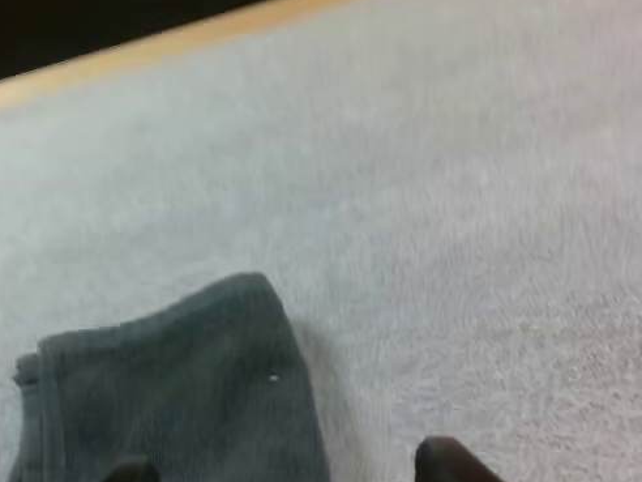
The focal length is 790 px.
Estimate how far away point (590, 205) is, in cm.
41.1
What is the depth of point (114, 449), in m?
0.391
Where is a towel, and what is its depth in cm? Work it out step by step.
Pixel: (196, 387)
Opposite edges: (12, 473), (312, 405)
Size in the image = √((312 - 12)² + (473 - 405)²) = 308 px
Real size ≈ 16.0 cm
Depth = focal length · real size / size in the image = 790 · 16.0 / 308 = 41.0 cm
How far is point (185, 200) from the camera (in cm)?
55.6
